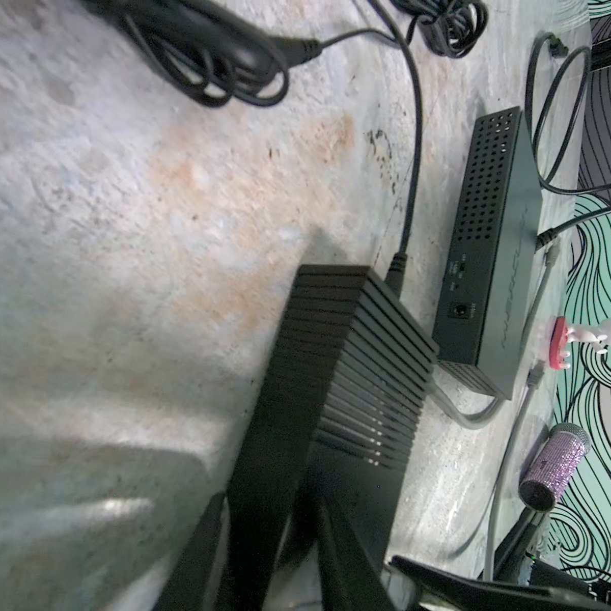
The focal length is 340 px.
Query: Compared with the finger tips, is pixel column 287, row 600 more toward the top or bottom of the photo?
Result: bottom
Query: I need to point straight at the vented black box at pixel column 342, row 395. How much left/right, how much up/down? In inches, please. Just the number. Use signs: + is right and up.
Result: (+0.9, +0.9)
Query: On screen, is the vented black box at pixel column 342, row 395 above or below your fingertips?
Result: above
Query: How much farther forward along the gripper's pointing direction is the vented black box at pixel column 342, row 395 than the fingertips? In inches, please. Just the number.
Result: 0.6
